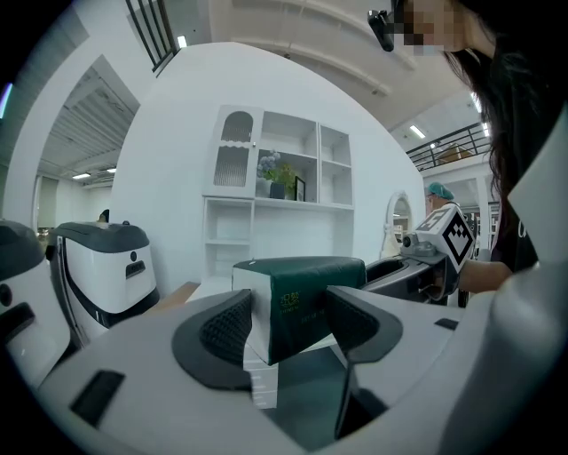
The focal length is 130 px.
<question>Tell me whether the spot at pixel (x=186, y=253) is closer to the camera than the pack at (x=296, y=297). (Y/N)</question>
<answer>N.</answer>
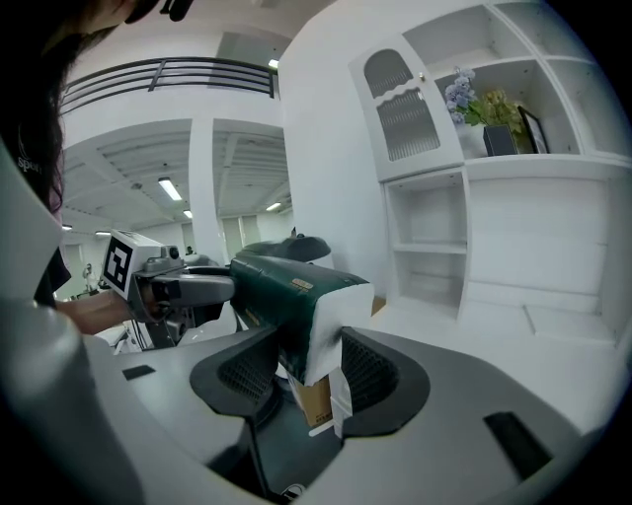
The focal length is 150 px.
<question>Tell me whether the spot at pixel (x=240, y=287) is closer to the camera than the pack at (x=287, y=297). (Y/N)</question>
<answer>N.</answer>
